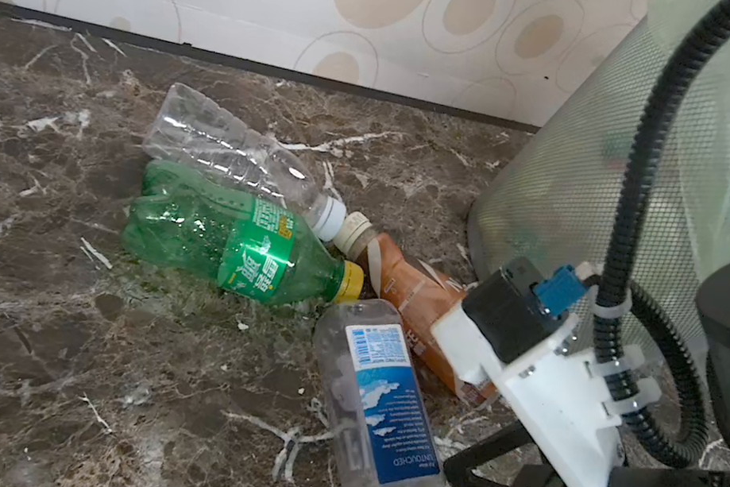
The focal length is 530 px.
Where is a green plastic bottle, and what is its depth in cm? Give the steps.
Position in the image: (209, 229)
Edge pixels: (133, 201), (362, 284)
Span in pixels = √((362 - 133)² + (284 - 201)²) = 244 px
Physical span ≈ 15.8 cm
Depth = focal length · physical span / span in pixels = 530 · 15.8 / 244 = 34.3 cm
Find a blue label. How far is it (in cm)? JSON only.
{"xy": [405, 458], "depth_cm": 30.7}
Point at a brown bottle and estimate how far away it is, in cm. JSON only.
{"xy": [415, 289], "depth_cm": 39.7}
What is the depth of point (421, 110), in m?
0.605
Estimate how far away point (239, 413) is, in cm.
33.3
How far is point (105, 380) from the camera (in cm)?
30.6
